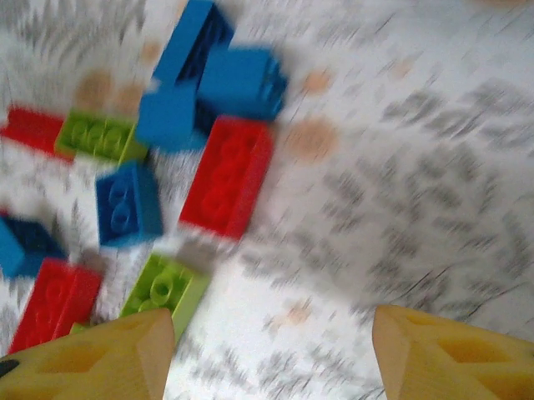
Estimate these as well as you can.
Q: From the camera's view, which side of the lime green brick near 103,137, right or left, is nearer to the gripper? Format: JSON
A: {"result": "right"}
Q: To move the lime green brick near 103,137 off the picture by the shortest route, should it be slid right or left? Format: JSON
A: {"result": "left"}
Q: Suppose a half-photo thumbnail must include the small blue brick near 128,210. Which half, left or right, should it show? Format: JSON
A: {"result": "left"}
